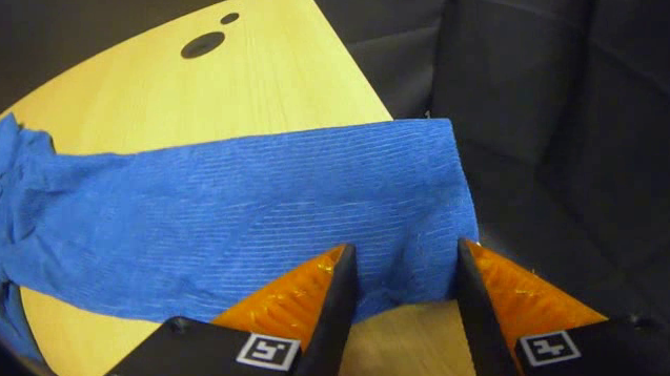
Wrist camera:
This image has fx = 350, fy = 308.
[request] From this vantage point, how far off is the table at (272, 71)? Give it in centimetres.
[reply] 25.8 centimetres
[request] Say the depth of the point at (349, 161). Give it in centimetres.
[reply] 18.8 centimetres
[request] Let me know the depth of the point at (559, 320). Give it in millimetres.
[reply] 77 millimetres
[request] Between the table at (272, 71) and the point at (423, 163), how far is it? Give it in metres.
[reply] 0.157 metres
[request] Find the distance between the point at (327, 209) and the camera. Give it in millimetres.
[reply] 174 millimetres
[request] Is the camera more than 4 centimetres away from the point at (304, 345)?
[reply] Yes
